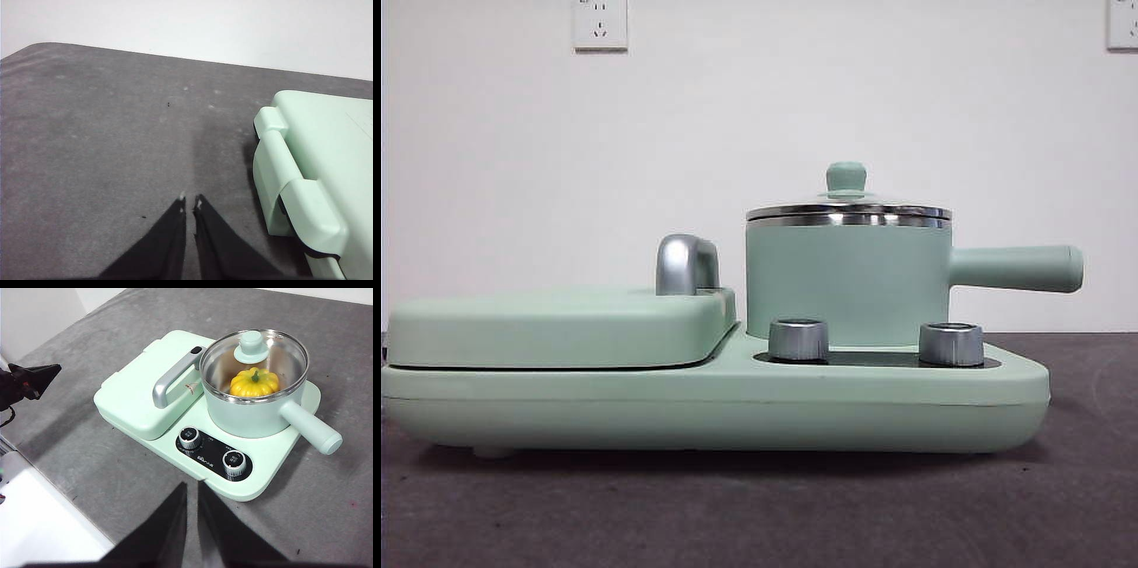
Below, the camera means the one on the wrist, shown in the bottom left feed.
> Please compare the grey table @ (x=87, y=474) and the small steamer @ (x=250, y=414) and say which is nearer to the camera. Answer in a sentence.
Depth-wise, of the grey table @ (x=87, y=474) and the small steamer @ (x=250, y=414), the nearer is the small steamer.
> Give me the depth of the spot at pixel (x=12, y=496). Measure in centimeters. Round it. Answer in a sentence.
The spot at pixel (x=12, y=496) has a depth from the camera of 49cm.
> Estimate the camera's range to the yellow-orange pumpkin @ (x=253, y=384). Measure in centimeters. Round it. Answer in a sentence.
Measured from the camera, the yellow-orange pumpkin @ (x=253, y=384) is 41cm away.
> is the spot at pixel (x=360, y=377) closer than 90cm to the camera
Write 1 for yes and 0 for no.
1
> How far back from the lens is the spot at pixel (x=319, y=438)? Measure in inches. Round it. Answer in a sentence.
The z-distance from the camera to the spot at pixel (x=319, y=438) is 13in.
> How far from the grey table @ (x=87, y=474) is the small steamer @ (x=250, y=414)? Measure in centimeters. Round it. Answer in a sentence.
The real-world distance between the small steamer @ (x=250, y=414) and the grey table @ (x=87, y=474) is approximately 32cm.
